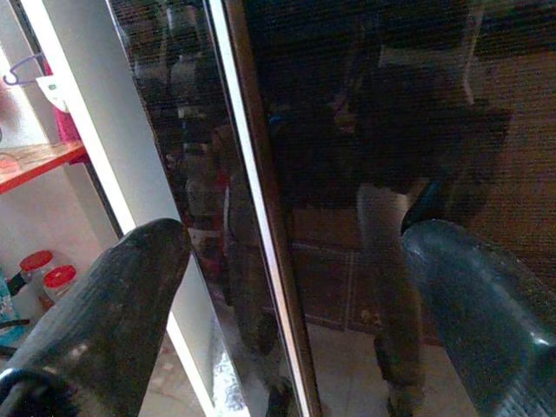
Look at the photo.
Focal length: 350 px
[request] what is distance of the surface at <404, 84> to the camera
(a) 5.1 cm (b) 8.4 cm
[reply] b
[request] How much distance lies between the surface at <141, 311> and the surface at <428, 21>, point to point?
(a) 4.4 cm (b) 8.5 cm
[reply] b
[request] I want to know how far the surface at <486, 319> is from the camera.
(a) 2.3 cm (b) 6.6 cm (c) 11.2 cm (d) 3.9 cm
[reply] b
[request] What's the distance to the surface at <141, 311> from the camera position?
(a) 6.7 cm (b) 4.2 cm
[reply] a
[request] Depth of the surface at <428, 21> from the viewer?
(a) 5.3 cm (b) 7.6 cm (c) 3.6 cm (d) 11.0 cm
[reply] b
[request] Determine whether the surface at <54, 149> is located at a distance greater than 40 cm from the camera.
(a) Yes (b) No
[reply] a
